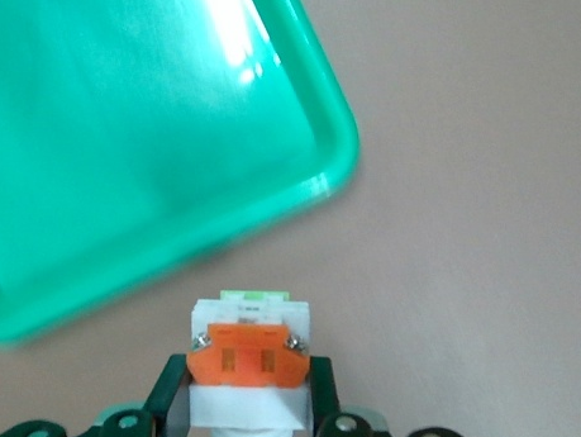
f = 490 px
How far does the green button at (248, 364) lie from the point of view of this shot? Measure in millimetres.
145 millimetres
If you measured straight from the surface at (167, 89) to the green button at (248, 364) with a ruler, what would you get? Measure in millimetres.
187 millimetres
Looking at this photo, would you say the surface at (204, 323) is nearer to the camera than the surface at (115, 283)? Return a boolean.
True
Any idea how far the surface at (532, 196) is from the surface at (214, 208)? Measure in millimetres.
183 millimetres
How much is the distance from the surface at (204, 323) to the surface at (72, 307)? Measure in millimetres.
149 millimetres
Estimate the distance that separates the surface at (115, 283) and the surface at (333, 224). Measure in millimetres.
126 millimetres
